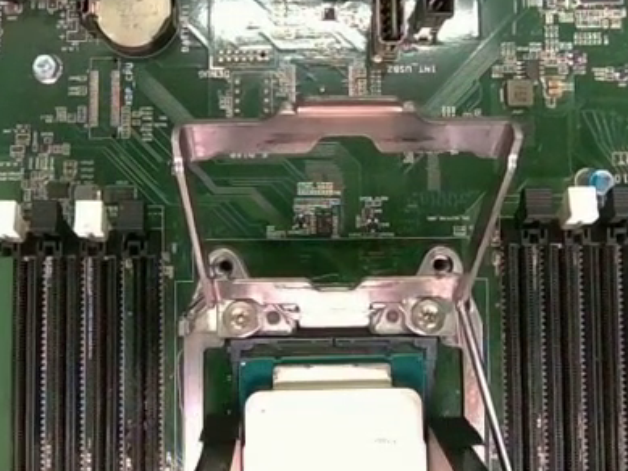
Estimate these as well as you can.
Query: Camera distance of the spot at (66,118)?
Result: 16.4 centimeters
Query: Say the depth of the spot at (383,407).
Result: 15.1 centimeters
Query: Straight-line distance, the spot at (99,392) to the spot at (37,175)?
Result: 5.8 centimeters
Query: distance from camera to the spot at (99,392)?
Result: 16.2 centimeters
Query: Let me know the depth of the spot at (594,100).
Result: 16.6 centimeters
